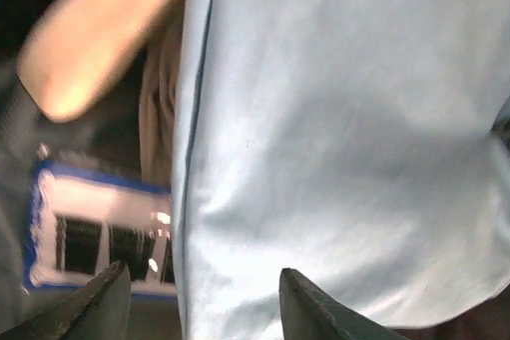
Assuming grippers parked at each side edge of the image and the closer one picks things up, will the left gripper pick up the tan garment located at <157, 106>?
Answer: yes
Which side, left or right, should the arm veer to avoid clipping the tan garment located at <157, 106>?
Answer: right
